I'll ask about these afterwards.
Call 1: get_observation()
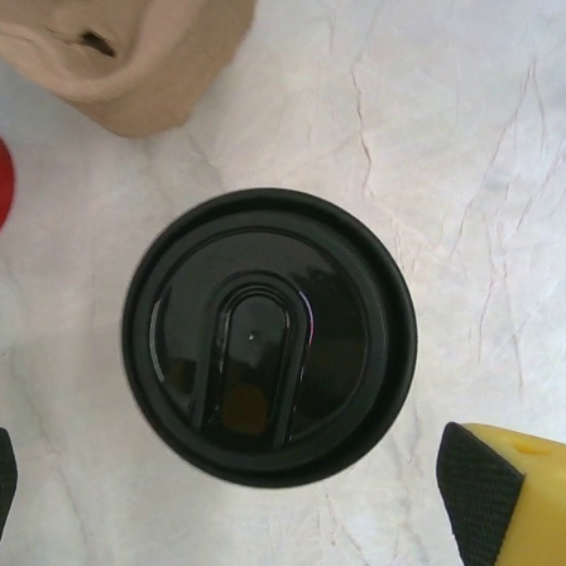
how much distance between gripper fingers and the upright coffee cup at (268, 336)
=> From the end effector fingertips to the upright coffee cup at (268, 336) it is 5cm.
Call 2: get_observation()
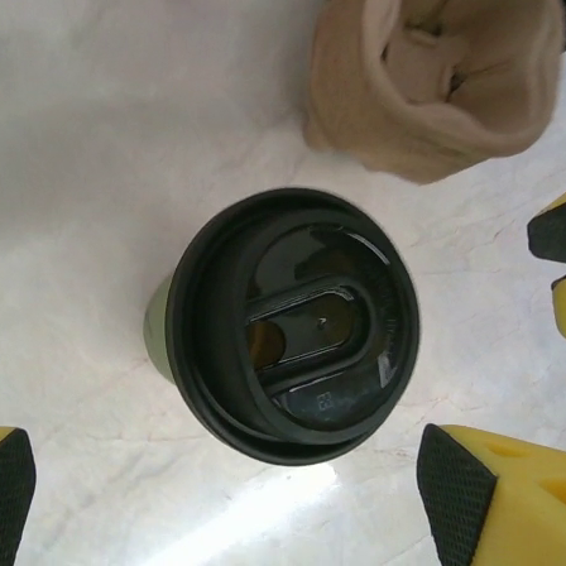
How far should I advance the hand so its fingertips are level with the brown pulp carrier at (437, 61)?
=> Counting only the direction the gripper points, the brown pulp carrier at (437, 61) is ahead of the jaw tips by 22cm.
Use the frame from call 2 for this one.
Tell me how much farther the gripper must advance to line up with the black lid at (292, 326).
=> In the gripper's forward direction, the gap from the tips to the black lid at (292, 326) measures 6cm.
